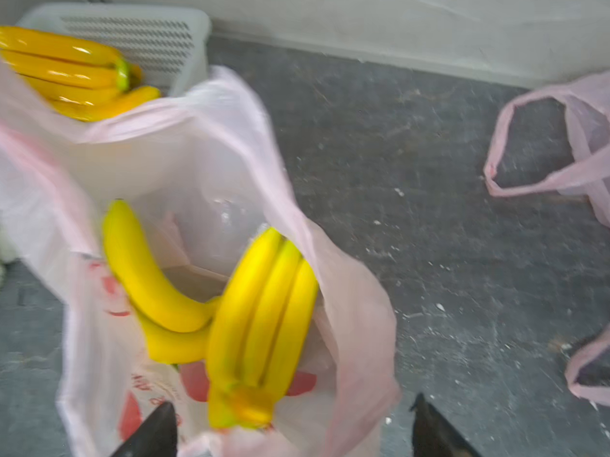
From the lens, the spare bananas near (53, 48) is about 50 cm away.
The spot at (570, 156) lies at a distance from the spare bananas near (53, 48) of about 75 cm.
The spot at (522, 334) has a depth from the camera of 36 cm.
